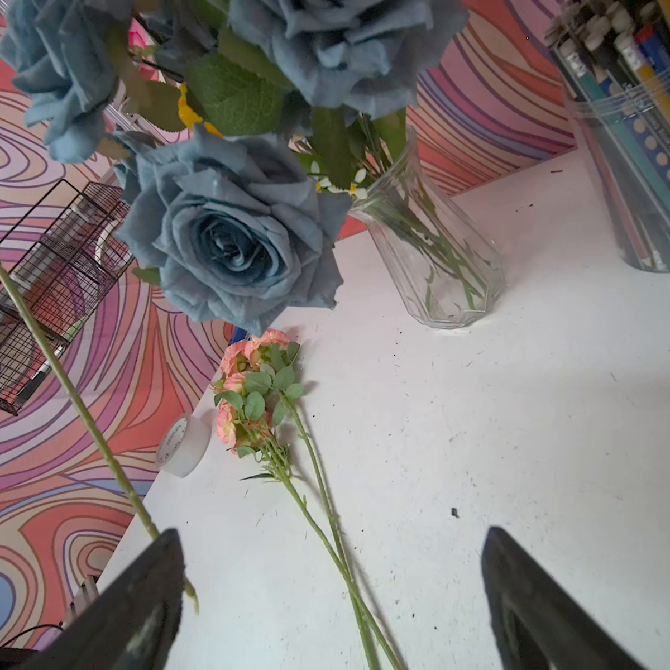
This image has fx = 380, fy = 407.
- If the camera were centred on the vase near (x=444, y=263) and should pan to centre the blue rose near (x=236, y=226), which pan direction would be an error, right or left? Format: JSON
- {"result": "right"}
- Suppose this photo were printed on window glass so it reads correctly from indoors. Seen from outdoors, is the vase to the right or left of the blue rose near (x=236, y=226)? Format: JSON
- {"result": "left"}
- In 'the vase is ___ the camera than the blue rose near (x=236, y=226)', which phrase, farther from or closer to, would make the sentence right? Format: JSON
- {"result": "farther from"}
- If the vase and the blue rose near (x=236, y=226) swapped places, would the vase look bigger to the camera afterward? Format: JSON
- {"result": "yes"}
